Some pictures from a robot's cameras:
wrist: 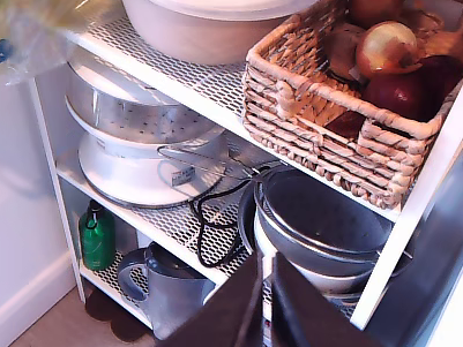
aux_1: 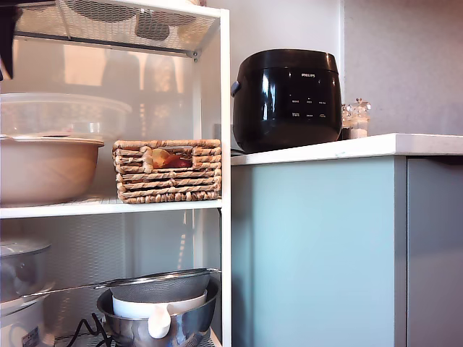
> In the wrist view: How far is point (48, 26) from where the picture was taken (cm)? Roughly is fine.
about 72 centimetres
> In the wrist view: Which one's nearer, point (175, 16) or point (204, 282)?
point (175, 16)
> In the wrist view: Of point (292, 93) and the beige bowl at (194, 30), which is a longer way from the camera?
the beige bowl at (194, 30)
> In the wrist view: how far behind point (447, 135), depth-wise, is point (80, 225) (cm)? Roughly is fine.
about 71 centimetres
